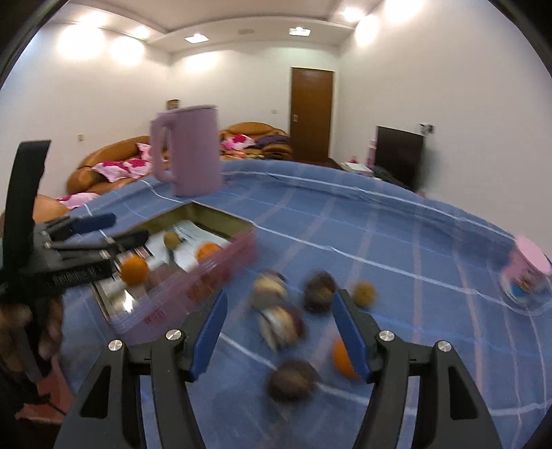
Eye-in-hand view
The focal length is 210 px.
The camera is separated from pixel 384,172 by 1.76 meters.
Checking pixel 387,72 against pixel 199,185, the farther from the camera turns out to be pixel 387,72.
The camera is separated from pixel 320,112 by 3.76 meters.
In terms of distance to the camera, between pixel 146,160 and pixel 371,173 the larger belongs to pixel 146,160.
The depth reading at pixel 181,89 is 3.34 meters.
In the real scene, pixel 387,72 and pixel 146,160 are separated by 3.20 meters, point to point.
